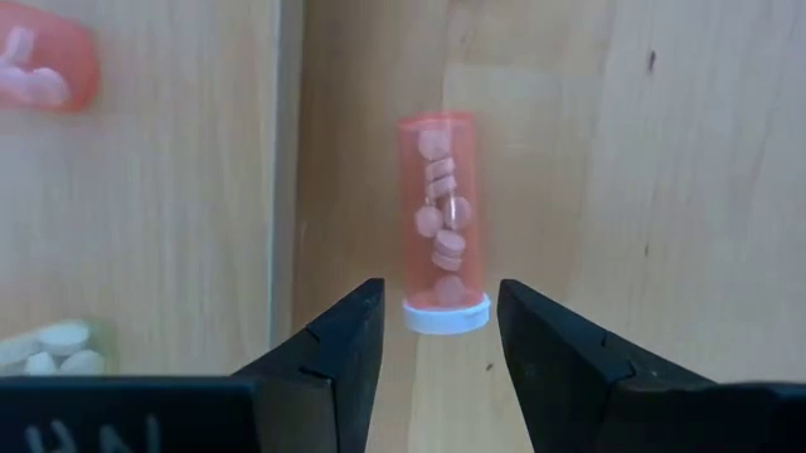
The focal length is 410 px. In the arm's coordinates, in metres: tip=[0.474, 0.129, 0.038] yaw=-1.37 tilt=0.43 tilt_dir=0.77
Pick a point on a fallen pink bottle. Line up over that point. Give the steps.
Fallen pink bottle: pixel (443, 227)
Spot straight below the gripper: (456, 288)
Error right in the image: about -0.004 m
Error up in the image: about 0.020 m
Image right, in the arm's axes = (cos(yaw), sin(yaw)) = (cos(-1.37), sin(-1.37)) = (0.199, -0.980)
Image up, in the arm's axes = (-sin(yaw), cos(yaw)) = (0.980, 0.199)
Move = error right * image right + error up * image up = -0.004 * (0.199, -0.980) + 0.020 * (0.980, 0.199) = (0.019, 0.008) m
Goal = tip + move = (0.474, 0.129) + (0.019, 0.008) = (0.493, 0.137) m
Length of the move = sqrt(0.019^2 + 0.008^2) = 0.021 m
Lined up to begin with (within 0.02 m)? 0.021 >= 0.02, so no
